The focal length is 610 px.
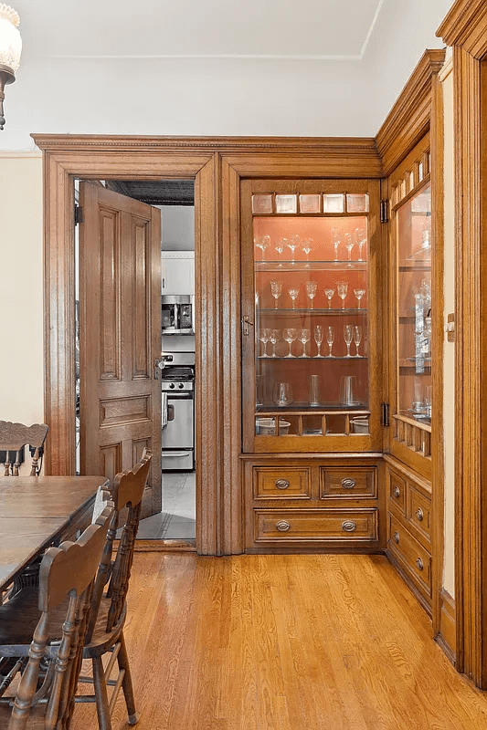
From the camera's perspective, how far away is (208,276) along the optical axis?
3.66 meters

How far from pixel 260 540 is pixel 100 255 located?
2046mm

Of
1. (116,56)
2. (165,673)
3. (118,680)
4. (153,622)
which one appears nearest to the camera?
(118,680)

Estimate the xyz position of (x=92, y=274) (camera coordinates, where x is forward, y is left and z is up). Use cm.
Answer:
(376, 93, 56)

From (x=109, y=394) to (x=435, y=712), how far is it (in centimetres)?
257

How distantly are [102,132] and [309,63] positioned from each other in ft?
4.36

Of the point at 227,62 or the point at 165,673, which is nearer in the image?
the point at 165,673

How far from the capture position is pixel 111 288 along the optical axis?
393 cm

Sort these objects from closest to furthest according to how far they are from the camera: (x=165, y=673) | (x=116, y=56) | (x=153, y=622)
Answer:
(x=165, y=673) < (x=153, y=622) < (x=116, y=56)

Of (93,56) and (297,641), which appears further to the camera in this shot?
(93,56)

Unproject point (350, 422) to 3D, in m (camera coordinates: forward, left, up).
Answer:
(3.77, -0.66, -0.36)

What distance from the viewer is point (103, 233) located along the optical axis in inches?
153

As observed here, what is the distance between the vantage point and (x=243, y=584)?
3248 millimetres

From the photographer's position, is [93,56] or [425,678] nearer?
[425,678]

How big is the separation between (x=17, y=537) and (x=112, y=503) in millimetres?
360

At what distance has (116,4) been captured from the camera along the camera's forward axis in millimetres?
3119

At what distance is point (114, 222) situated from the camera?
13.1 ft

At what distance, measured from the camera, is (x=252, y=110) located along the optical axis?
371 centimetres

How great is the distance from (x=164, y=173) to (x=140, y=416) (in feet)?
5.36

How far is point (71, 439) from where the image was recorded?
12.0ft

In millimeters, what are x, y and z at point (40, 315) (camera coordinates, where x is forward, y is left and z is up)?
(3682, 1231, 302)

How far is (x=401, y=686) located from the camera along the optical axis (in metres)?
2.25

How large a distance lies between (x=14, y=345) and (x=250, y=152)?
185 cm
